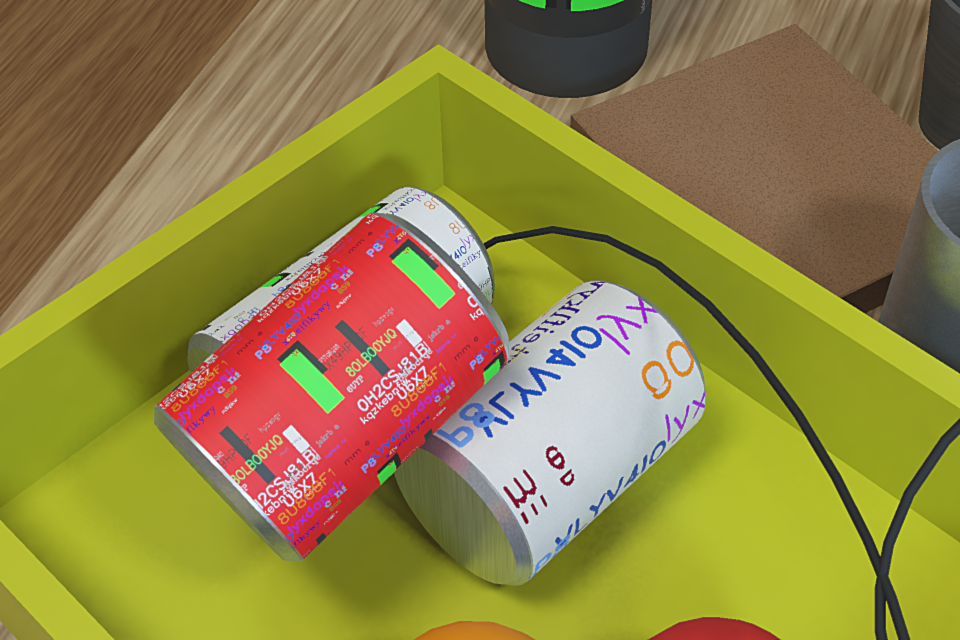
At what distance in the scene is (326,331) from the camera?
0.48 meters

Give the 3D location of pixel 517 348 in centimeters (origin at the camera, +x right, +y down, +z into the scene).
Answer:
(1.4, 1.1, 56.1)

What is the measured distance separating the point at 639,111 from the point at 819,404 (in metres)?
0.19

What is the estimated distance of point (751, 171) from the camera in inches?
27.04

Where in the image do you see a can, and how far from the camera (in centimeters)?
(336, 382), 48.0 centimeters

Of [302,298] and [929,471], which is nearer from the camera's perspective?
[929,471]

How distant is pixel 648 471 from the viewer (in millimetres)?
604

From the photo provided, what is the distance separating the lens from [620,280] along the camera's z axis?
648 millimetres

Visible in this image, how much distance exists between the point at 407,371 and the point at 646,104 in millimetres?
282

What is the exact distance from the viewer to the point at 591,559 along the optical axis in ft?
1.90

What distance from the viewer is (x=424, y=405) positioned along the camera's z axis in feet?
1.63

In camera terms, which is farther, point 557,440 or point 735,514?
point 735,514

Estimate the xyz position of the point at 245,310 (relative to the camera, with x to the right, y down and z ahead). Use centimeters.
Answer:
(-9.4, -0.4, 58.1)

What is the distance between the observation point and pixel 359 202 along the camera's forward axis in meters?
0.67

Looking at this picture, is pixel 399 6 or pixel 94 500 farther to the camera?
pixel 399 6

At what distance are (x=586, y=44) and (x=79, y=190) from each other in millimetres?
1370

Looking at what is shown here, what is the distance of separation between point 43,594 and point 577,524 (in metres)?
0.19

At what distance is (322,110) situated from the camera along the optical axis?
753mm
